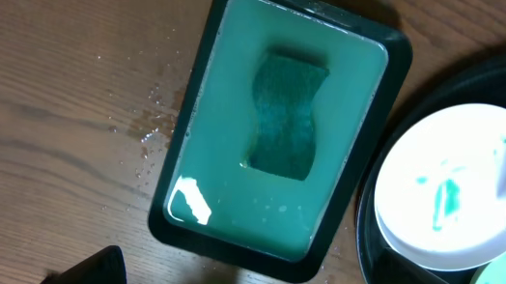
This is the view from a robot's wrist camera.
Query: What direction, left or right, puts the gripper in line with the white plate near x=464, y=173? Tell me briefly.
Result: It's right for the white plate near x=464, y=173.
Query: which way to nudge the arm for the dark green sponge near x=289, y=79, left or right
Tell me briefly.
Result: Right, I think.
Query: Along the direction of approach, how far does the white plate near x=464, y=173 lie ahead of the tips? Tell me briefly.
Result: About 0.226 m.
Query: Approach-axis distance from fingertips to the dark green sponge, please. Tell me briefly.
Result: 0.230 m ahead.
